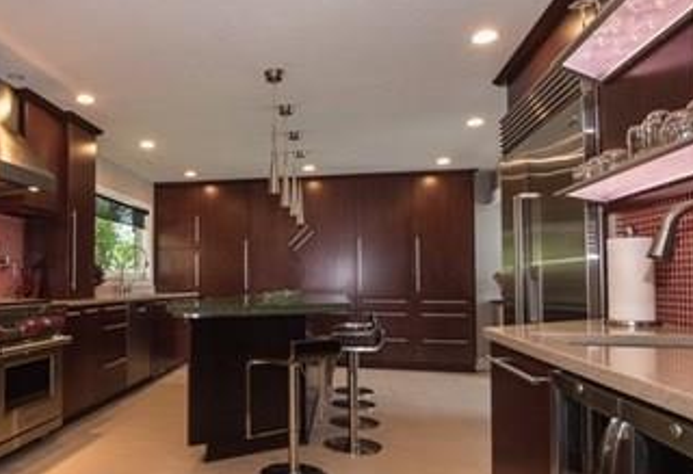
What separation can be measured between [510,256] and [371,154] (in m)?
2.75

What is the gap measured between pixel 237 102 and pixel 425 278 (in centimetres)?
370

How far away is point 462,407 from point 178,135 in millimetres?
3522

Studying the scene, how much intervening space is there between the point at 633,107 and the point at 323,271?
16.0 feet

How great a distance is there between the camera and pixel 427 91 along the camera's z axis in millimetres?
4222

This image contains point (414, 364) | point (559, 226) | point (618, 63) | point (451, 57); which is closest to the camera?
point (618, 63)

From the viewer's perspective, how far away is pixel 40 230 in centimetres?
395

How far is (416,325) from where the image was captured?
6.89 m

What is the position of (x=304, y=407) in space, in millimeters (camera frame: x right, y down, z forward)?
(-317, 1149, 3532)

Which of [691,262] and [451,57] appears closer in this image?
[691,262]

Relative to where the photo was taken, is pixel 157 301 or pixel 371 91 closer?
pixel 371 91

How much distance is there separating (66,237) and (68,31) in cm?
183

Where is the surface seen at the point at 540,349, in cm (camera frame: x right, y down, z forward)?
(43, 27, 141)

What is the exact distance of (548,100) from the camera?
309 cm

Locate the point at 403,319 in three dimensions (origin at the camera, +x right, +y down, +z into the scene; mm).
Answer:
(605, 1037, 6899)

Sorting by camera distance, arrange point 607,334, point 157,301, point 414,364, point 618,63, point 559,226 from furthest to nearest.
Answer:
point 414,364, point 157,301, point 559,226, point 618,63, point 607,334

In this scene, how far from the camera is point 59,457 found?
286cm

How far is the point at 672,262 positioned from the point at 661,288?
0.34 feet

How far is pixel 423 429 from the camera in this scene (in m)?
4.09

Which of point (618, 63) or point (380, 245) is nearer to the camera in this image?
point (618, 63)

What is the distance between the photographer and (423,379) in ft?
20.2

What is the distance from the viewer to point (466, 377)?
644 centimetres

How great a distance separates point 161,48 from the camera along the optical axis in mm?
3013
